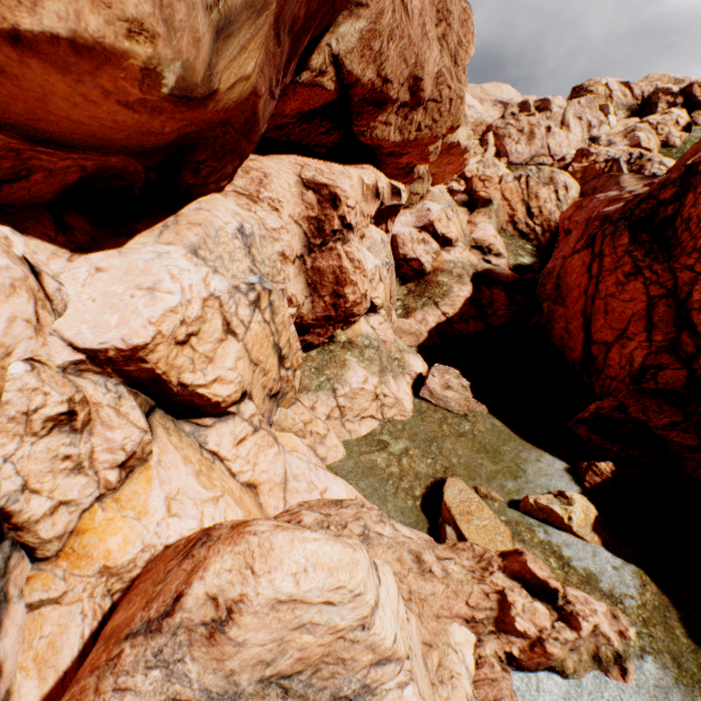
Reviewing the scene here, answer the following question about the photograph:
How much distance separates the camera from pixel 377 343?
18109 millimetres

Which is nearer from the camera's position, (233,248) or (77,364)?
(77,364)

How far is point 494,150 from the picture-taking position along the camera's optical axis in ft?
166

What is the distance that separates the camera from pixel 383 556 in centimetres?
868

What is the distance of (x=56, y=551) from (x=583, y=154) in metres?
58.3

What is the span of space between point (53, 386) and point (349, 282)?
11118 millimetres

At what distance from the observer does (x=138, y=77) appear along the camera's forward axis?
560cm

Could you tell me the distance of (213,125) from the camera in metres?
8.52

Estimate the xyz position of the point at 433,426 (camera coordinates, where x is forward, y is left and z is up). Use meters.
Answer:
(16.86, -3.98, -3.66)

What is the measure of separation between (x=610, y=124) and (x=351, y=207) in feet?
214

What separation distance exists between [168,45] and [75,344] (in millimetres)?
5516

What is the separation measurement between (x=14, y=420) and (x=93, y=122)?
5283 millimetres

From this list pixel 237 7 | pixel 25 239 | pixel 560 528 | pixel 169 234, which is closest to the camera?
pixel 237 7

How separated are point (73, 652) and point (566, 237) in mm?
30247

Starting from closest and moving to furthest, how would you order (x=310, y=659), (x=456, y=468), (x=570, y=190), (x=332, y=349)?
(x=310, y=659)
(x=456, y=468)
(x=332, y=349)
(x=570, y=190)

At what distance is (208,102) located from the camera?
710 centimetres

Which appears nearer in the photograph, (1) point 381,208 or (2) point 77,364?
(2) point 77,364

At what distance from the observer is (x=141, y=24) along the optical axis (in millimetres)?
5242

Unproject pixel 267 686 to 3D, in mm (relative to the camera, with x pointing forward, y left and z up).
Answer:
(5062, 1194, -4849)

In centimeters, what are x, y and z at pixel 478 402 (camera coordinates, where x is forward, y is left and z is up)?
(1780, -648, -264)

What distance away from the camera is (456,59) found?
65.7 feet

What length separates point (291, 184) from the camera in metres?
13.7

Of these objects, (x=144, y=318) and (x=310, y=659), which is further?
(x=144, y=318)
